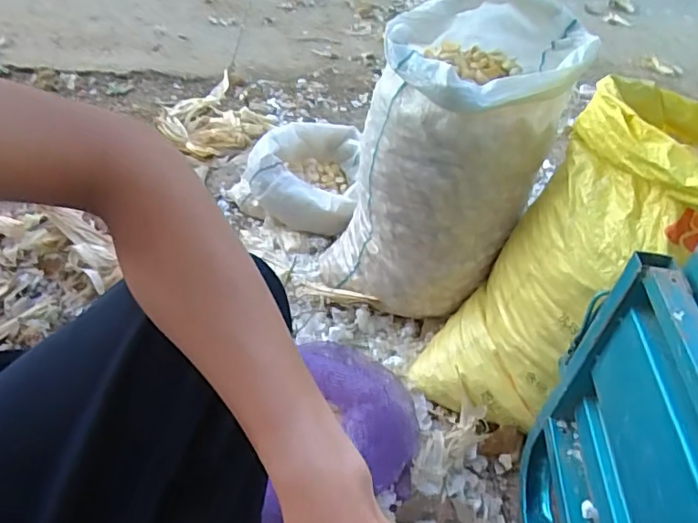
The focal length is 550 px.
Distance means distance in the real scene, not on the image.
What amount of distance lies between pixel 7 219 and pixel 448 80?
37.41 inches

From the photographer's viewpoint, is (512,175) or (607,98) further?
(512,175)

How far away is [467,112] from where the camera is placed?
2.455 feet

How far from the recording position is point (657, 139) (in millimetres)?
638

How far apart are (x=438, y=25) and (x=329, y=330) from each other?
554 millimetres

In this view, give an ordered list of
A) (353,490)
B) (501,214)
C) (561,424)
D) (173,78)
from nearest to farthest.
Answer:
(353,490)
(561,424)
(501,214)
(173,78)

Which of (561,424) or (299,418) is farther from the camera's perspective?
(561,424)

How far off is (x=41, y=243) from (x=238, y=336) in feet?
3.26

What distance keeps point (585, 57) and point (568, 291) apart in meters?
0.35

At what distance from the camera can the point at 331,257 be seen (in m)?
1.13

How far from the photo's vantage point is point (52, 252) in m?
1.12

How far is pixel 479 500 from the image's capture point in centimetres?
85.3

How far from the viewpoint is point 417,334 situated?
1054mm

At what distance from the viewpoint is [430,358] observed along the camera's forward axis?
0.96m

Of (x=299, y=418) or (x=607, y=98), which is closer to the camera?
(x=299, y=418)

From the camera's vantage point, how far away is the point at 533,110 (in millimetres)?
784

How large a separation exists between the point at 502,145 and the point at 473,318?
1.005 feet

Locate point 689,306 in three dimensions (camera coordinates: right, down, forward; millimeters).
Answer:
(311, 40, 507)

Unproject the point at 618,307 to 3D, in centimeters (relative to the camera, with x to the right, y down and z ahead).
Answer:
(28.6, 4.7, 58.7)

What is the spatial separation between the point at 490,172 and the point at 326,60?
1180 mm

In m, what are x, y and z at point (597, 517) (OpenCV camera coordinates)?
(0.277, 0.282, 0.629)

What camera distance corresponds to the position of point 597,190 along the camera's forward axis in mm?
735

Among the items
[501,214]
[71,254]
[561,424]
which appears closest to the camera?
[561,424]
